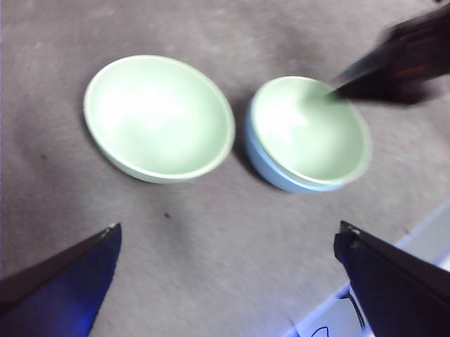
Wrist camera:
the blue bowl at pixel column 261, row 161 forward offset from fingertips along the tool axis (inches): 8.3
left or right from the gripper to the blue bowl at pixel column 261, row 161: right
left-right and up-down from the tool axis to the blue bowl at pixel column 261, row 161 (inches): right by 1.4, down by 1.6
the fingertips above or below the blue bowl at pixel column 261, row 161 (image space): below
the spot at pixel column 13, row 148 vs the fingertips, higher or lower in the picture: higher
